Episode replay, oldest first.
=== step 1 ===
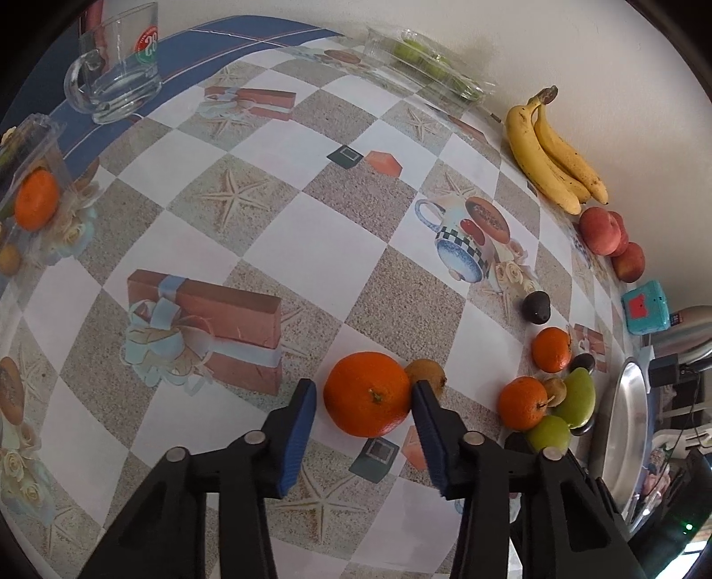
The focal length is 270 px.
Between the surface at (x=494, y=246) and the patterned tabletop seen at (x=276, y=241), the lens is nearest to the patterned tabletop seen at (x=276, y=241).
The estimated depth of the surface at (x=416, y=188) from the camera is 19.5 cm.
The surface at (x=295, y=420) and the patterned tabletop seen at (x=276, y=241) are 10.1 cm apart.
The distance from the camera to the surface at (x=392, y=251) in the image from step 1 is 17.1 cm.
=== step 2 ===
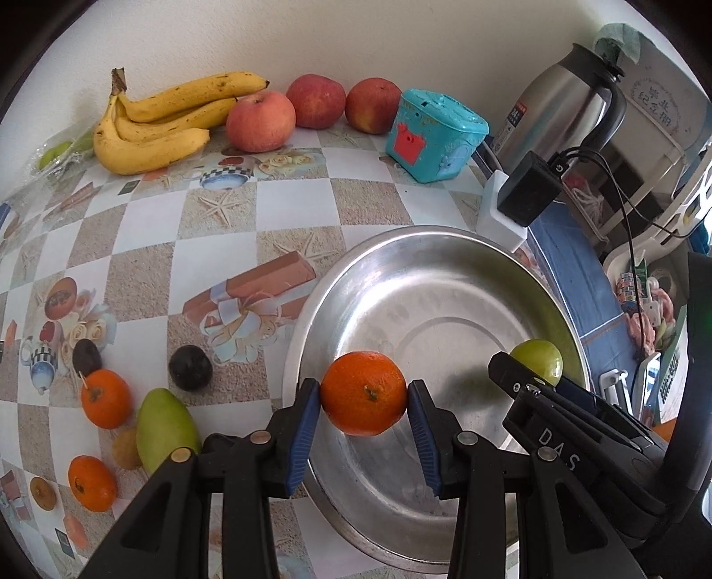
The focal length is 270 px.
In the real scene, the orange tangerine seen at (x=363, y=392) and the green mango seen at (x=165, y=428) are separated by 9.8 cm, point to point.
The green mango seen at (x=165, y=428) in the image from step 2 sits 9.8 cm from the camera.
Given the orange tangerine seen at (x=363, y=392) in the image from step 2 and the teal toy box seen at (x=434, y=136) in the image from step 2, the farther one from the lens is the teal toy box.
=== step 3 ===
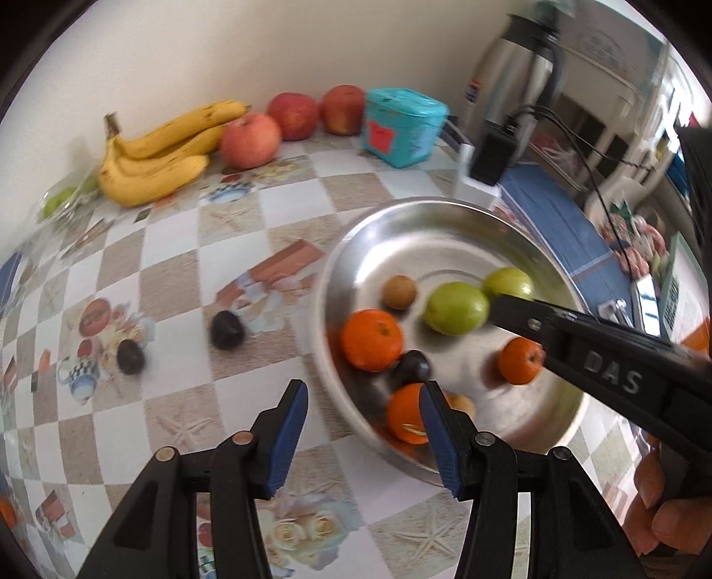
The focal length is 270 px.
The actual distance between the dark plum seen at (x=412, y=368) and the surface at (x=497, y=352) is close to 8.7 cm.
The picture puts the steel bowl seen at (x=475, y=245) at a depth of 24.1 cm.
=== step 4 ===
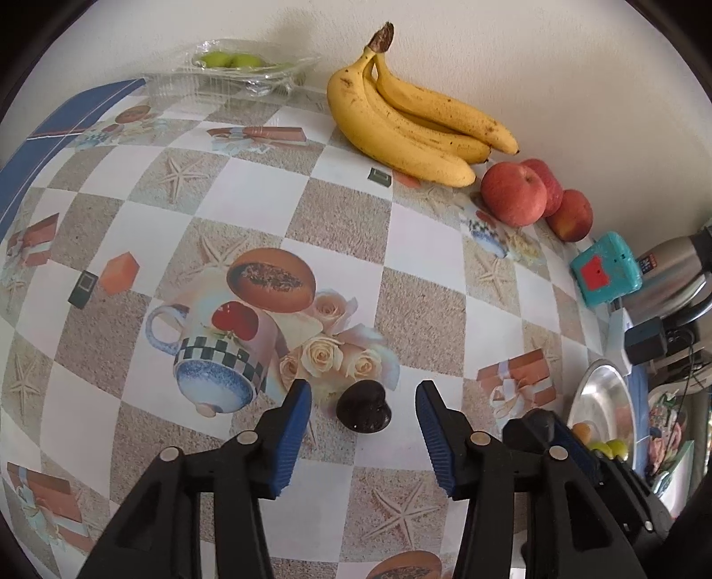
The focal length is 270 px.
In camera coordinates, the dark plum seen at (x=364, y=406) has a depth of 12.4 cm.
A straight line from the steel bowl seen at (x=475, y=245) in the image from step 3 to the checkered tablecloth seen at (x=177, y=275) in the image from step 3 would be 27.4 cm long.
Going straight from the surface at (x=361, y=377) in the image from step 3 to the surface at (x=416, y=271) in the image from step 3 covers 10.3 cm.
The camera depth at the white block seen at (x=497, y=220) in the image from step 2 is 22.8 cm.
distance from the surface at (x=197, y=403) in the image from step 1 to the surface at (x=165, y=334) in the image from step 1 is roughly 3.9 cm
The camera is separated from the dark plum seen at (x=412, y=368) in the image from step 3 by 16.3 cm.
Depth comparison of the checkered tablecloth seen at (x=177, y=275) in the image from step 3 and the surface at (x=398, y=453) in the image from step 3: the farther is the checkered tablecloth seen at (x=177, y=275) in the image from step 3.
